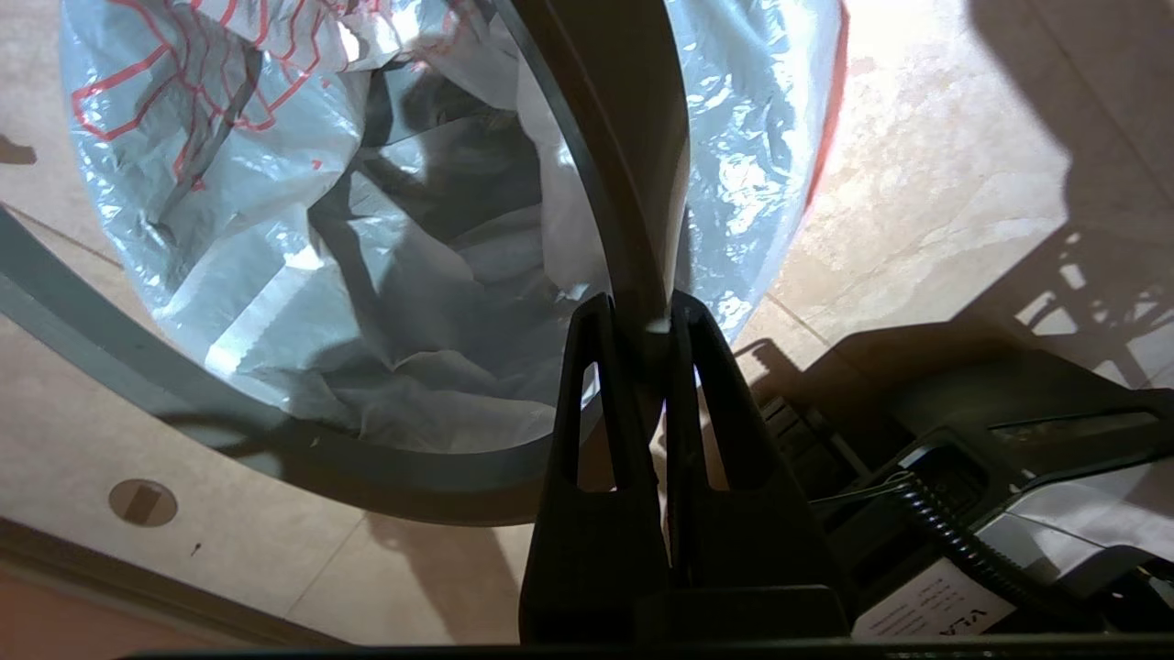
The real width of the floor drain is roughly 6 centimeters.
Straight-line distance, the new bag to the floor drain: 48 centimeters.
